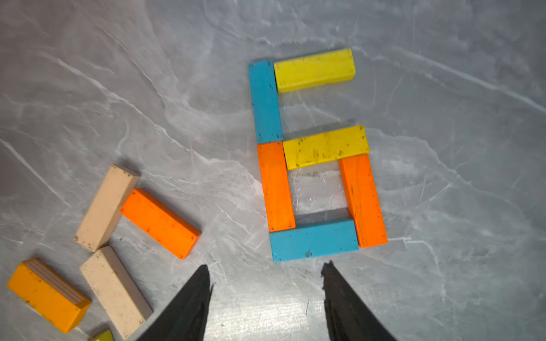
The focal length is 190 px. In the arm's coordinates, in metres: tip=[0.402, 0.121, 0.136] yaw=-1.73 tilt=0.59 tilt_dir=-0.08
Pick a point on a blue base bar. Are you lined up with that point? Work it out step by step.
Blue base bar: at (312, 241)
Going straight down, the gripper lands at: (273, 230)
Error right in the image ~ 0.042 m
Error up in the image ~ -0.009 m
Image right, in the arm's axes = (cos(yaw), sin(yaw)) = (cos(-1.73), sin(-1.73)) = (-0.159, -0.987)
Image up, in the arm's axes = (-sin(yaw), cos(yaw)) = (0.987, -0.159)
Move = error right * image right + error up * image up = 0.042 * (-0.159, -0.987) + (-0.009) * (0.987, -0.159) = (-0.016, -0.040) m
Goal = tip + move = (0.402, 0.121) + (-0.016, -0.040) = (0.386, 0.081) m
Distance to move = sqrt((-0.016)**2 + (-0.040)**2) = 0.043 m
Lined up (within 0.02 m)? 0.043 >= 0.02, so no
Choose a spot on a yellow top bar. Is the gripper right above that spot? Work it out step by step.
Yellow top bar: at (314, 69)
Going straight down, the gripper lands at: (273, 230)
Error right in the image ~ 0.046 m
Error up in the image ~ 0.170 m
Image right, in the arm's axes = (cos(yaw), sin(yaw)) = (cos(-1.73), sin(-1.73)) = (-0.159, -0.987)
Image up, in the arm's axes = (-sin(yaw), cos(yaw)) = (0.987, -0.159)
Move = error right * image right + error up * image up = 0.046 * (-0.159, -0.987) + 0.170 * (0.987, -0.159) = (0.160, -0.072) m
Goal = tip + move = (0.402, 0.121) + (0.160, -0.072) = (0.562, 0.049) m
Distance to move = sqrt(0.160**2 + (-0.072)**2) = 0.175 m
Lined up (within 0.02 m)? 0.175 >= 0.02, so no
